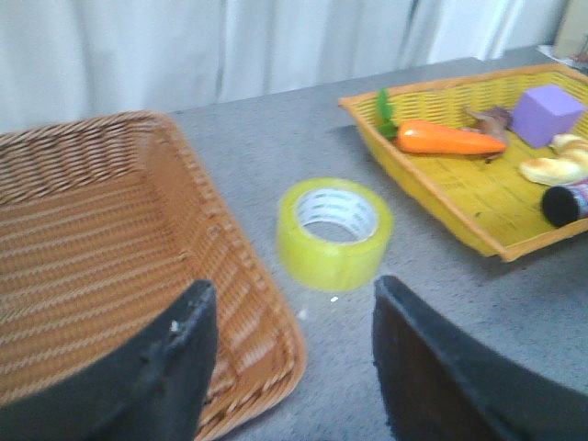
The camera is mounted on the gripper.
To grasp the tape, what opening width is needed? About 101 mm.
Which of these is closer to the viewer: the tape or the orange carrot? The tape.
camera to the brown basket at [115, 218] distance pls About 438 mm.
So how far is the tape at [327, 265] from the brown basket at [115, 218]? About 209 mm.
